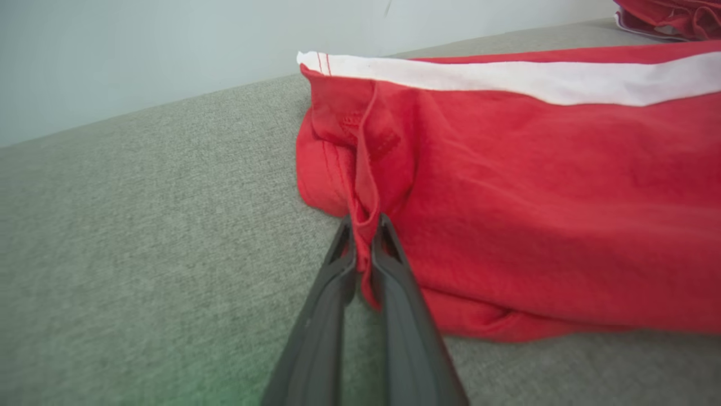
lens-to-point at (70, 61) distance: 25.9 centimetres.
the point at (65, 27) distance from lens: 24.1 centimetres.
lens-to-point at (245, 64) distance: 33.1 centimetres.
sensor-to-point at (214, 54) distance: 31.1 centimetres.
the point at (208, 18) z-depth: 28.7 centimetres.
